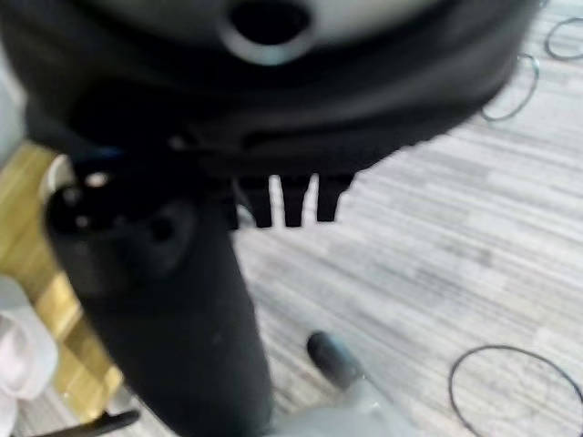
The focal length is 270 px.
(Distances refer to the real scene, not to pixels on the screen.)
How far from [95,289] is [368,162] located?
0.060m

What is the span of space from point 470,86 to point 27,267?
549 mm

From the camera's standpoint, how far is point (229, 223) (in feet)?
0.219

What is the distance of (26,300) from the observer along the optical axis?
37.9cm

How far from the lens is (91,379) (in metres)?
0.545

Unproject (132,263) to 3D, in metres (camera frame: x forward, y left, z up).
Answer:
(0.047, 0.027, -0.006)

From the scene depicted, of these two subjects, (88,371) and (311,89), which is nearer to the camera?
(311,89)

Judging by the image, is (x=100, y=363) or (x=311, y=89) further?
(x=100, y=363)

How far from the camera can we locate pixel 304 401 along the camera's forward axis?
52.4 centimetres

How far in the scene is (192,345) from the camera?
0.058m

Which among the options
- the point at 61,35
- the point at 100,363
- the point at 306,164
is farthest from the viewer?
the point at 100,363

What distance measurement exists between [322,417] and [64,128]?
21.4cm

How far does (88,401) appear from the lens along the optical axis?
21.05 inches

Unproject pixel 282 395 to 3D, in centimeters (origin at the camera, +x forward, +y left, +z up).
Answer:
(53.2, 1.5, -32.6)

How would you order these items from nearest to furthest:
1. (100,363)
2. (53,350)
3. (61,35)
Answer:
(61,35)
(53,350)
(100,363)

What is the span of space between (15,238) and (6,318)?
11.5cm

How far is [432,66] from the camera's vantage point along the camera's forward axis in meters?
0.044

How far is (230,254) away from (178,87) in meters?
0.034

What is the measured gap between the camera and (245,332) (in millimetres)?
65

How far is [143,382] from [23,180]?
48.4 cm

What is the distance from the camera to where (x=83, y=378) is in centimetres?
54.9

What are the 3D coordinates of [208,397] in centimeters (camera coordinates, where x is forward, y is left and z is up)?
(6.6, 2.0, -4.1)
